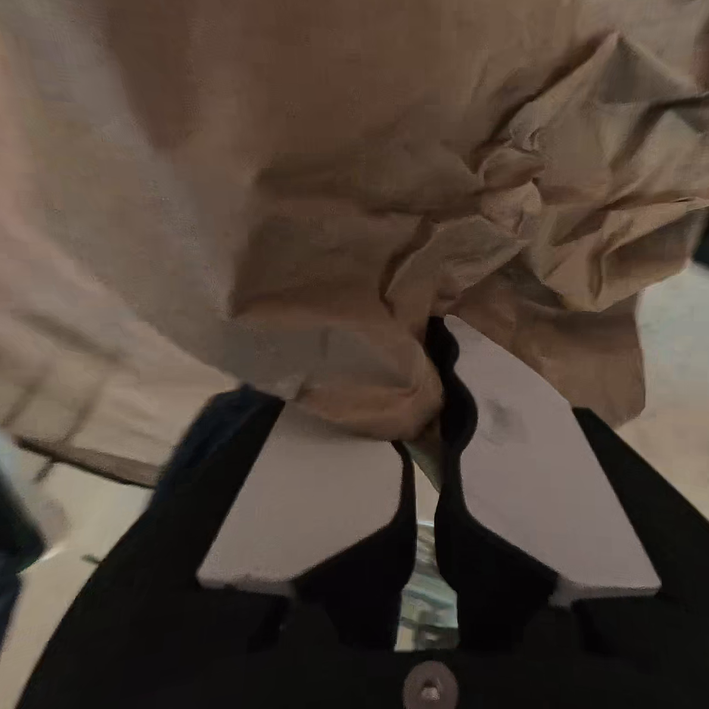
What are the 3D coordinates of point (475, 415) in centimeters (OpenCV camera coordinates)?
(2.5, 1.2, 8.9)

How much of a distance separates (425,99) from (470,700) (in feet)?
0.272

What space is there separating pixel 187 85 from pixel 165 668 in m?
0.069

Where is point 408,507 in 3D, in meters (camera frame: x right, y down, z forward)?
(0.010, 0.024, 0.074)

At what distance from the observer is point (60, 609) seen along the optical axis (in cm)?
395.9

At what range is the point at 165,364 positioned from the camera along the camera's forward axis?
1001 mm

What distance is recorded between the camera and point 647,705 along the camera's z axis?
1.74 inches

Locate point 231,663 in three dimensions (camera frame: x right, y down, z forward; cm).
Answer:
(-1.2, 3.4, 5.5)

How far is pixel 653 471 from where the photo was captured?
74mm

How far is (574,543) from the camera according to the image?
2.54 inches

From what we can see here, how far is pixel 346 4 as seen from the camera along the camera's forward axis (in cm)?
6.7

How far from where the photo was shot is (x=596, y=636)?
55mm

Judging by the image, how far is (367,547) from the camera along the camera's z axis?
0.225ft

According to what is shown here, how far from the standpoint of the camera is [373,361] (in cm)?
8.8
